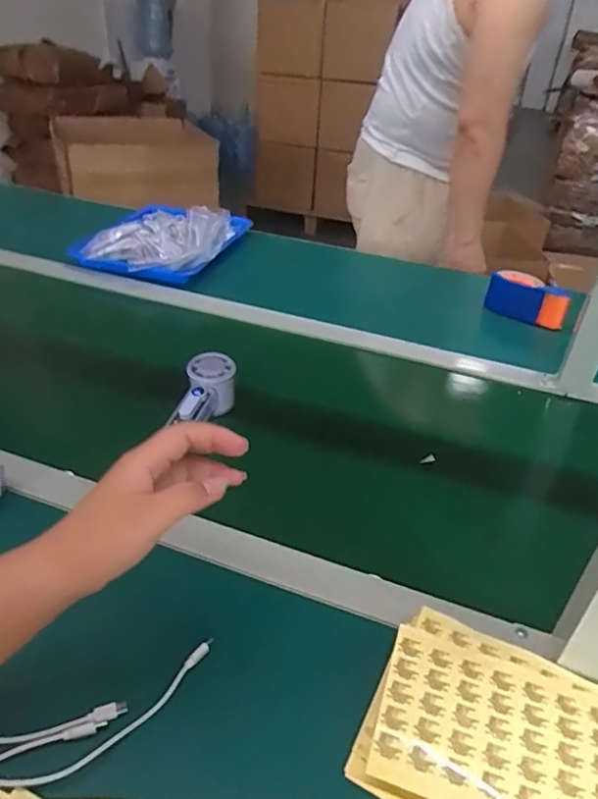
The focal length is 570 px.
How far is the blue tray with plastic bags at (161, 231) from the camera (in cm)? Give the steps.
Edges: (67, 254), (252, 224)
Real span ≈ 37.0 cm
Apparent span = √((252 − 67)² + (254 − 224)²) = 187 px
Depth = focal length × real span / apparent span = 570 × 37.0 / 187 = 112.8 cm
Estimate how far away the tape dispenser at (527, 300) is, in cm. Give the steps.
Edges: (487, 287), (567, 312)
Real span ≈ 14.1 cm
Apparent span = √((567 − 487)² + (312 − 287)²) = 84 px
Depth = focal length × real span / apparent span = 570 × 14.1 / 84 = 95.7 cm
